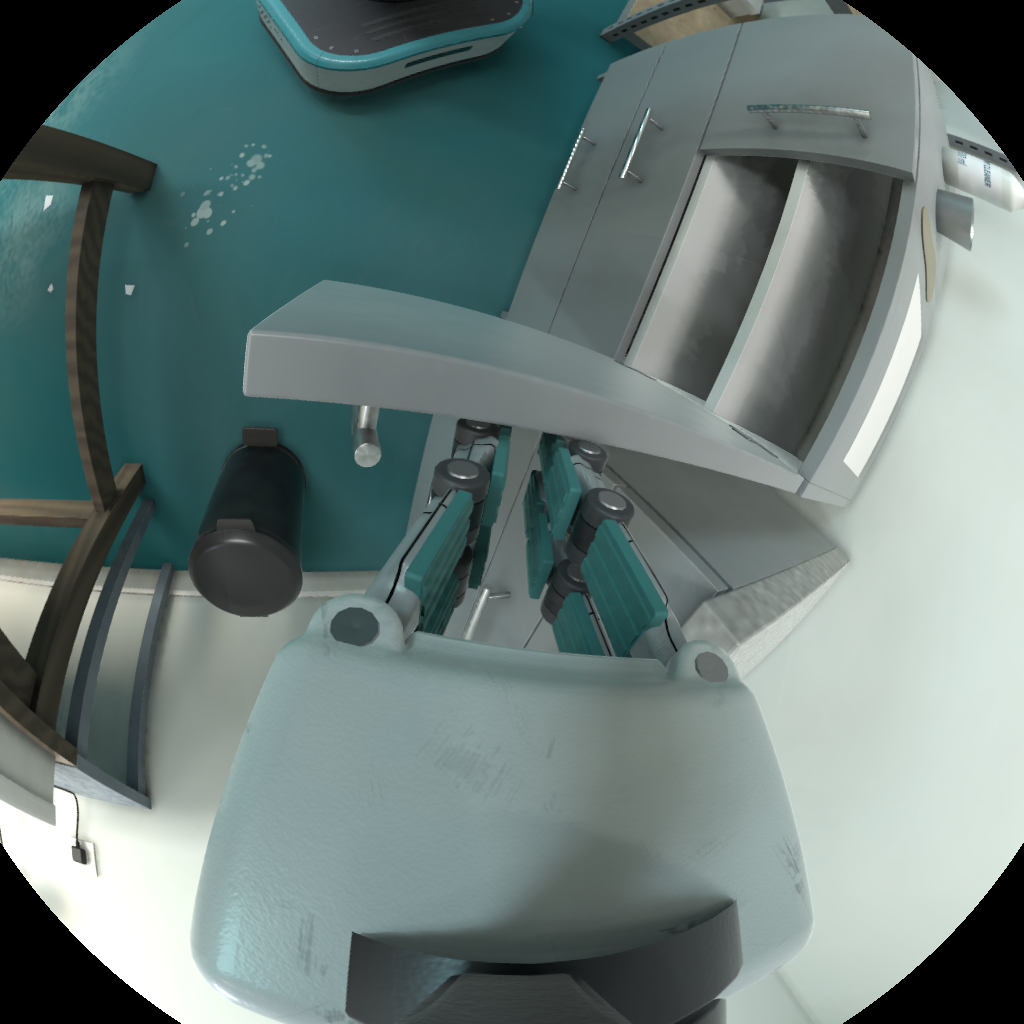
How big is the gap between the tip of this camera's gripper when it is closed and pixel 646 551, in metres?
0.184

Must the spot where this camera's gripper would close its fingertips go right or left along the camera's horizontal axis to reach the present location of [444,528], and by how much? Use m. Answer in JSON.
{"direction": "left", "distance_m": 0.017}

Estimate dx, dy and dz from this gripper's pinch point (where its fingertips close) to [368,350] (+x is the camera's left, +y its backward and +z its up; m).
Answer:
(0.039, 0.067, 0.027)

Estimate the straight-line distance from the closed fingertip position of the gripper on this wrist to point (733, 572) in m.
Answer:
0.217

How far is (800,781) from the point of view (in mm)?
470

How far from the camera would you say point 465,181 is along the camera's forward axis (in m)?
0.585

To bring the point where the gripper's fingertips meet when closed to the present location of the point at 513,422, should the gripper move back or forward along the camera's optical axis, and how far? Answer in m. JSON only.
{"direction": "back", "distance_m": 0.035}

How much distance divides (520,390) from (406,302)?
0.575 ft

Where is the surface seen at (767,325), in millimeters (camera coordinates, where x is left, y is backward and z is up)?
(-314, -334, 229)

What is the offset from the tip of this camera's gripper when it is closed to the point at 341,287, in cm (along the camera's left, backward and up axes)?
(13.4, -7.7, 15.9)

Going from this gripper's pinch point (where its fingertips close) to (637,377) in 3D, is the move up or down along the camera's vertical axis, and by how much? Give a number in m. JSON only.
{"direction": "up", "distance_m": 0.111}

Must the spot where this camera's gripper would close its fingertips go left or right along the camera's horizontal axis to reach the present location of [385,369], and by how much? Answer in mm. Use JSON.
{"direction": "left", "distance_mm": 36}

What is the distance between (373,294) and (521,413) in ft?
0.647

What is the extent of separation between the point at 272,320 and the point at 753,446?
0.313m

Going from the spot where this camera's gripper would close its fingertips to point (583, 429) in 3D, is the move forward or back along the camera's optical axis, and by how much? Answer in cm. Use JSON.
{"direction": "back", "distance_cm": 2.2}

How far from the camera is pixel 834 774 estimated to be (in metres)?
0.407

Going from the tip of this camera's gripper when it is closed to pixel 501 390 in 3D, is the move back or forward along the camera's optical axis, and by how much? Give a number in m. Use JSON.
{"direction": "back", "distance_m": 0.044}

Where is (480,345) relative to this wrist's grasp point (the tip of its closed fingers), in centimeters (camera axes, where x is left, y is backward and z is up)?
(1.5, 2.0, 4.9)

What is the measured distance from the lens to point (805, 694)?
522mm

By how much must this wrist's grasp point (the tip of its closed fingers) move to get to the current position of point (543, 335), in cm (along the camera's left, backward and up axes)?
(-2.9, -19.5, 16.6)
